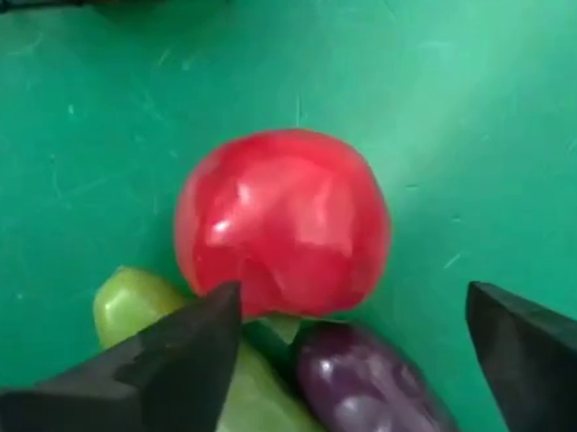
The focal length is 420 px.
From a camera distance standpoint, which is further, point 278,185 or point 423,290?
point 423,290

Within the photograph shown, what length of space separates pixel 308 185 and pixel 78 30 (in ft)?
0.402

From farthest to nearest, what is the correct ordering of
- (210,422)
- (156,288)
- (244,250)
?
(156,288), (244,250), (210,422)

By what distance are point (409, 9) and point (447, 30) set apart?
0.018 m

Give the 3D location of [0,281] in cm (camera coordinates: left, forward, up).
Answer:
(11.8, 18.0, -2.7)

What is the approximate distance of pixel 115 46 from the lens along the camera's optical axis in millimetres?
173

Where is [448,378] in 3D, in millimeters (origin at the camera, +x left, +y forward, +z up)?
(-74, 186, -74)

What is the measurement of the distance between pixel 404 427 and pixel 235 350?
87 mm

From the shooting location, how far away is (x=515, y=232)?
0.182 metres

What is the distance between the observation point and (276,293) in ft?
0.383

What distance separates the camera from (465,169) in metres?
0.179

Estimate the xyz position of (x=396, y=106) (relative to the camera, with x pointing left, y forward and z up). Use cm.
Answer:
(-4.6, 17.7, 4.6)

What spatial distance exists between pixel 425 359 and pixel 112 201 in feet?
0.498

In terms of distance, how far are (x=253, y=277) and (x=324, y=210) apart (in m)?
0.027

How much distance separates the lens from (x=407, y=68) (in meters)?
0.175

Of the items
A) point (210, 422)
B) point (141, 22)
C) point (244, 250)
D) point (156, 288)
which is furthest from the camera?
point (141, 22)

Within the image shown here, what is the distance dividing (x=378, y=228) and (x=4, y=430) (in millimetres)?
103

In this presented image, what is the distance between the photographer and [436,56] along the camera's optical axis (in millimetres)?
175

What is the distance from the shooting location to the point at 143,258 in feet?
0.591

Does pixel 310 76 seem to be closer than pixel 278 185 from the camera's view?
No

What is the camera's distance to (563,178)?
0.180 meters

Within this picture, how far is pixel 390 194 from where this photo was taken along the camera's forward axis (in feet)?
0.590

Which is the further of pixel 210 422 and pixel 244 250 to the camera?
pixel 244 250
